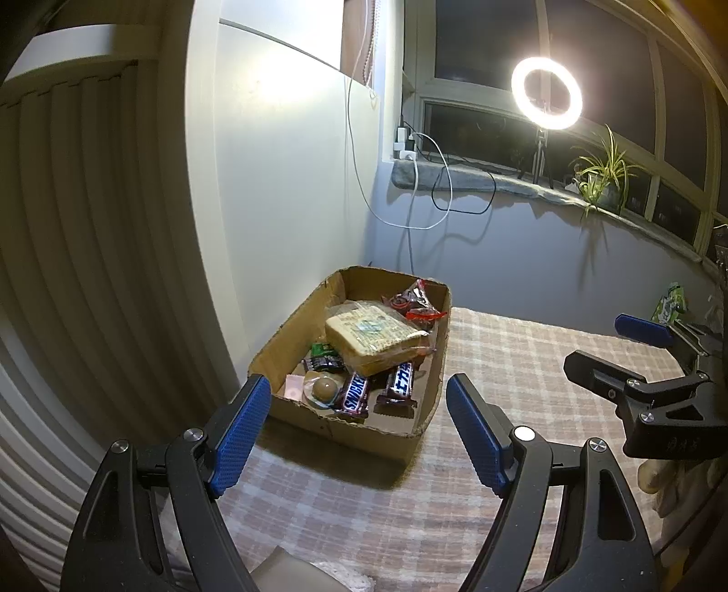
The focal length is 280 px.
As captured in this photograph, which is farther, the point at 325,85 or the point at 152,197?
the point at 325,85

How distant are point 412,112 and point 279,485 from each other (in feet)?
5.06

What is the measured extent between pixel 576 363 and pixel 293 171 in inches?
14.48

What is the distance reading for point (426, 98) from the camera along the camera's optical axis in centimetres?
114.0

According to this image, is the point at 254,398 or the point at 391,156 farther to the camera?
the point at 391,156

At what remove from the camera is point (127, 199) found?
0.653 ft

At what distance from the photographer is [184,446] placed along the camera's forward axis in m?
0.06

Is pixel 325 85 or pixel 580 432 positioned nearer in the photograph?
pixel 580 432

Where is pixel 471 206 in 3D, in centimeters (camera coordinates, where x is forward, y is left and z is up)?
(72.1, -32.1, 27.2)

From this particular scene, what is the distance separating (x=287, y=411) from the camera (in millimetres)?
224

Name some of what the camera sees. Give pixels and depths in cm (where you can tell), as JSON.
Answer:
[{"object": "open cardboard box", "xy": [291, 328], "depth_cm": 31.1}, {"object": "wrapped bread loaf", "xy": [376, 337], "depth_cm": 30.2}, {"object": "ring light", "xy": [546, 91]}, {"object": "round brown sweet", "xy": [324, 388], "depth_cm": 28.1}, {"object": "green packet", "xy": [671, 303]}, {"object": "plant", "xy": [601, 178]}]

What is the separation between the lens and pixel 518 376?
320mm

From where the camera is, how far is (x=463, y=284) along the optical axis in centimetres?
84.8

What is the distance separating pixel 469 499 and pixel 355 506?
0.10 metres

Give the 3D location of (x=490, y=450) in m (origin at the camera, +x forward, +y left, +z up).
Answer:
(0.069, -0.039, -0.044)

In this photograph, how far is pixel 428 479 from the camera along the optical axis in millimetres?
212

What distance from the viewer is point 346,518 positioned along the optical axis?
0.18 metres

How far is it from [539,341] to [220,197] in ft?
1.55
